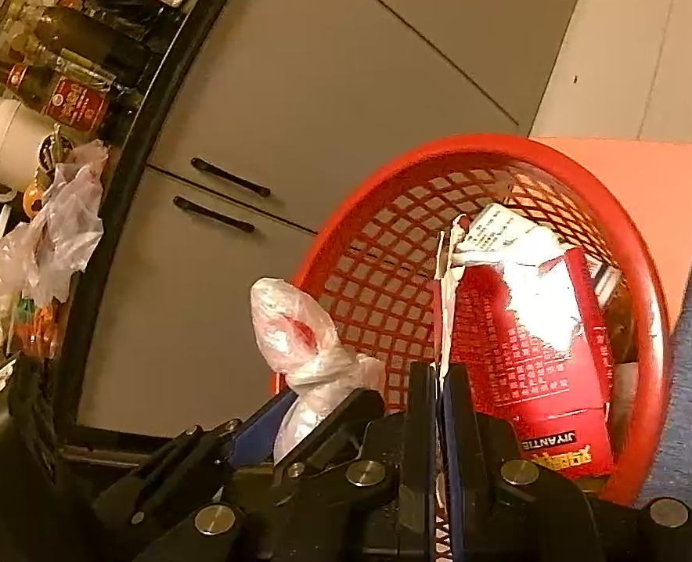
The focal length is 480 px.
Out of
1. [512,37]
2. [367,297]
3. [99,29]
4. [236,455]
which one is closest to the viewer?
[236,455]

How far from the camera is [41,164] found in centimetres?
67.7

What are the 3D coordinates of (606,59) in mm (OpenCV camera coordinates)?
(588, -516, 908)

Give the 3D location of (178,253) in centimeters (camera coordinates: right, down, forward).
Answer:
(-23.6, -3.5, 64.9)

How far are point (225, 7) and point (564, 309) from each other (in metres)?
0.618

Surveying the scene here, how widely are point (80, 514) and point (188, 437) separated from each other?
0.272 ft

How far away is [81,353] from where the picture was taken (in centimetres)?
59.6

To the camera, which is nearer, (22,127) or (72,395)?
(72,395)

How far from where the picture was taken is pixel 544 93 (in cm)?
101.6

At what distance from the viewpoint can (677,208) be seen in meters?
0.278

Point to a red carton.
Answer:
[540,361]

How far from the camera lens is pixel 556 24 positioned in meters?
0.962

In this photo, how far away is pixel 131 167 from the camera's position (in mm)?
565

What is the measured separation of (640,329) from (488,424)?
0.217ft

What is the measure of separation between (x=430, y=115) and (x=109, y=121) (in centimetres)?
55.8

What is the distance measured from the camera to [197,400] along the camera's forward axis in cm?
73.4

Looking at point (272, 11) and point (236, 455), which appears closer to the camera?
point (236, 455)

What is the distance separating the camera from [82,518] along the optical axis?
0.137m
